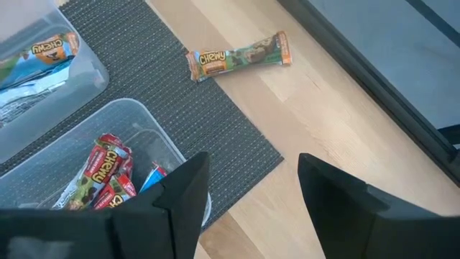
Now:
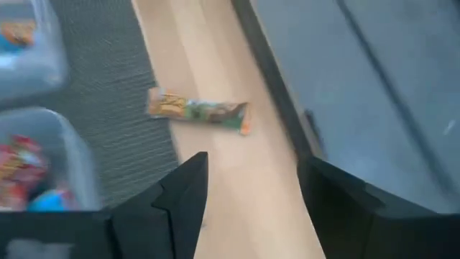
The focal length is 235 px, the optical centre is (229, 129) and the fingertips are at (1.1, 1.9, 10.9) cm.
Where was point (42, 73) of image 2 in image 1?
[90, 78]
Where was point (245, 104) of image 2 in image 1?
[277, 35]
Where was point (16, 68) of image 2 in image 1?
[70, 81]
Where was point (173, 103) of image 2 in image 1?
[213, 60]
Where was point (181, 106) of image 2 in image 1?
[222, 59]
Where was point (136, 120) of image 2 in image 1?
[185, 90]
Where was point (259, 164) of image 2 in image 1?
[311, 86]
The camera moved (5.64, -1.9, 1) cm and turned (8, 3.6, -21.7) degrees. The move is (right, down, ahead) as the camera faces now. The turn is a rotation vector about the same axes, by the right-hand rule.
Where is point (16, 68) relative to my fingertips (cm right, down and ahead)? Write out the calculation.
Same point in image 1: (70, 81)
Lens distortion: small
With the camera's turn undone = (70, 81) rotated by (-8, -3.6, 21.7) degrees = (78, 54)
Disparity in x = 78 − 16 = 62 px
Pixels from centre = 78 − 229 = -151 px
Depth = (focal length × move right − pixels from centre × move ahead) ÷ disparity = (235 × 5.64 − (-151) × 1) ÷ 62 = (1325.4 − (-151)) ÷ 62 = 1476.4 ÷ 62 = 23.8 cm
Right of the camera ≈ -21.8 cm
Down from the camera ≈ -6.2 cm
Offset = (right, down, depth) − fingertips = (-21.8, -6.2, 23.8) − (1.1, 1.9, 10.9) = (-22.9, -8.1, 12.9) cm
Between the fingers? no
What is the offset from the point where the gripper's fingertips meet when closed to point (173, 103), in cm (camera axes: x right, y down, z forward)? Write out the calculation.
Same point in image 1: (213, 60)
Lens distortion: small
With the camera's turn undone = (213, 60) rotated by (-8, -3.6, 21.7) degrees = (219, 90)
Disparity in x = 219 − 173 = 46 px
Pixels from centre = 219 − 229 = -10 px
Depth = (focal length × move right − pixels from centre × move ahead) ÷ disparity = (235 × 5.64 − (-10) × 1) ÷ 46 = (1325.4 − (-10)) ÷ 46 = 1335.4 ÷ 46 = 29.0 cm
Right of the camera = (x − centre x) × depth ÷ focal length = (173 − 229) × 29.0 ÷ 235 = -6.9 cm
Down from the camera = (y − centre y) × depth ÷ focal length = (103 − 129) × 29.0 ÷ 235 = -3.2 cm
Offset = (right, down, depth) − fingertips = (-6.9, -3.2, 29.0) − (1.1, 1.9, 10.9) = (-8.0, -5.1, 18.1) cm
Between the fingers? no
